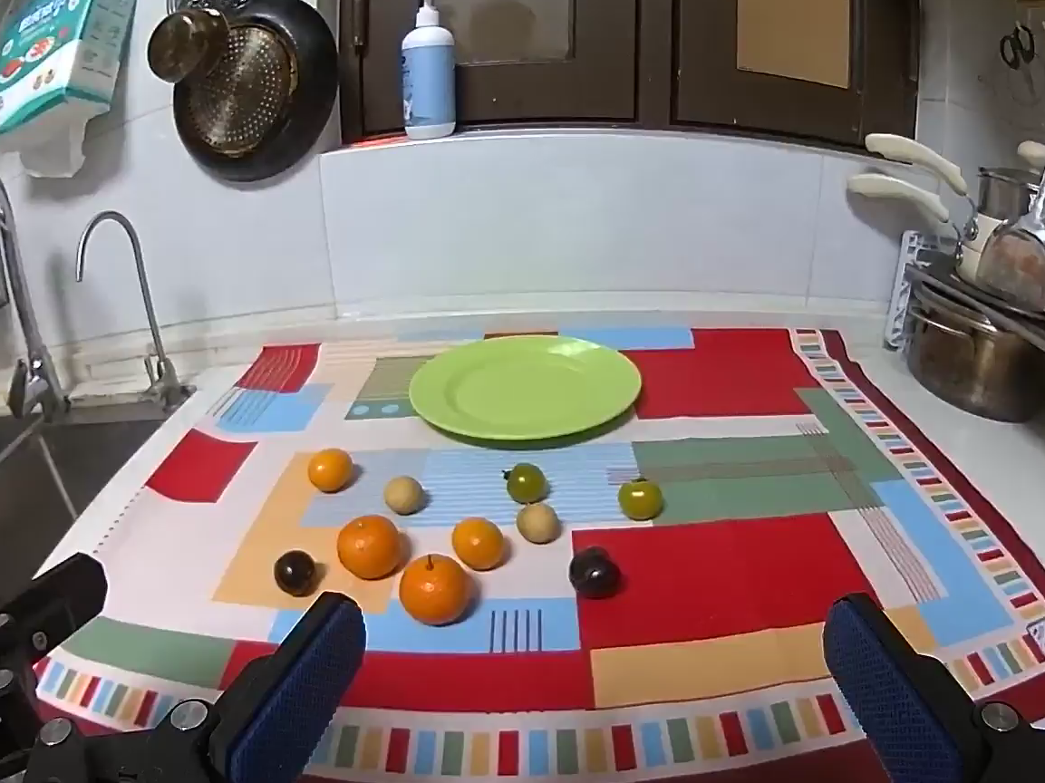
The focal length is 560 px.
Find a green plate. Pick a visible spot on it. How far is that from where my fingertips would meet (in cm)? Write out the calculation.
Where the fingertips would meet: at (599, 583), depth ≈ 12.9 cm
Green plate: at (523, 384), depth ≈ 54.6 cm
Ahead = object depth − fingertip depth = 54.6 − 12.9 = 41.7 cm
Right of the fingertips ≈ -7.2 cm
Down from the fingertips ≈ -8.1 cm
Total distance = √(ahead² + right² + down²) = √(41.7² + (-7.2)² + (-8.1)²) = 43.1 cm
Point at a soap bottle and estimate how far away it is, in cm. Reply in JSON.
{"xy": [428, 53], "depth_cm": 48.5}
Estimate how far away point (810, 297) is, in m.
0.67
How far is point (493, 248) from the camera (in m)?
0.61
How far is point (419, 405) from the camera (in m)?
0.48
